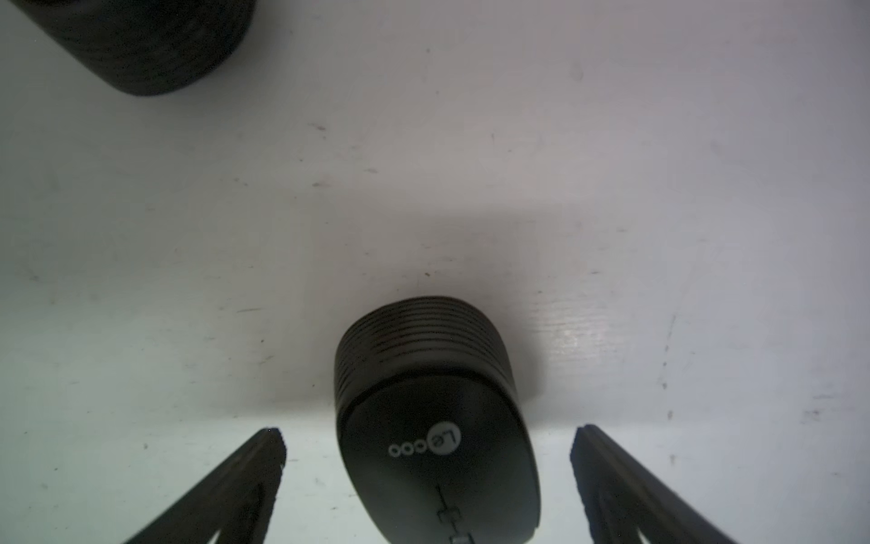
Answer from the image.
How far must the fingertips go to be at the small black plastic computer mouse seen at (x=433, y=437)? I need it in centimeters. approx. 1.3 centimeters
